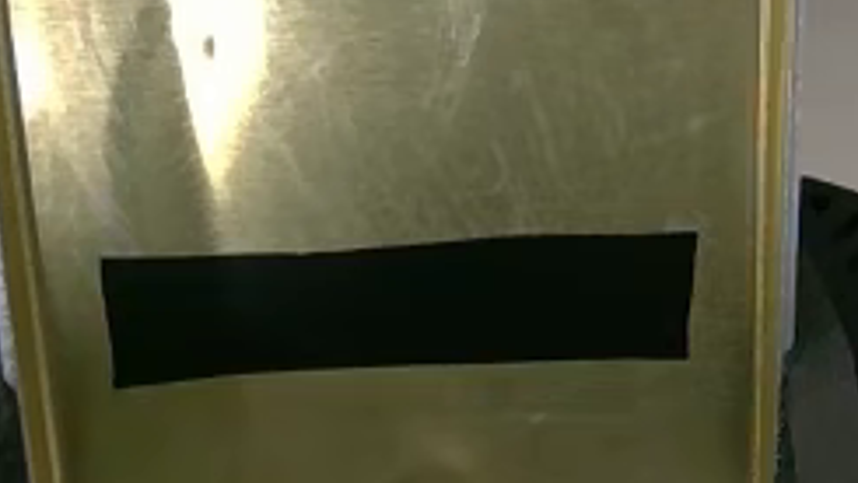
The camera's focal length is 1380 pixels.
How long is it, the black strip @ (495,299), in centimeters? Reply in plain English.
End to end, the black strip @ (495,299) spans about 4.0 cm.
